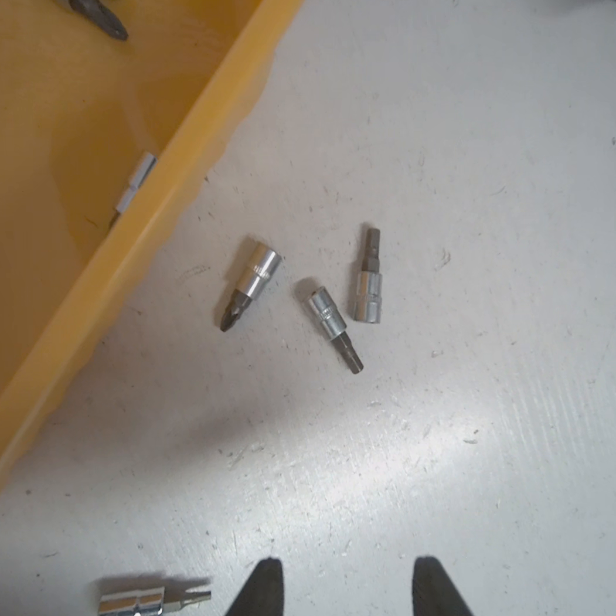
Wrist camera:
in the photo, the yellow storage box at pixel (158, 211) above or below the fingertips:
above
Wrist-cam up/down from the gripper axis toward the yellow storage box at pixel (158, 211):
up
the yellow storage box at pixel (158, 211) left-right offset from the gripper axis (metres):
left by 0.032
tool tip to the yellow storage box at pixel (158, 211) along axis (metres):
0.020
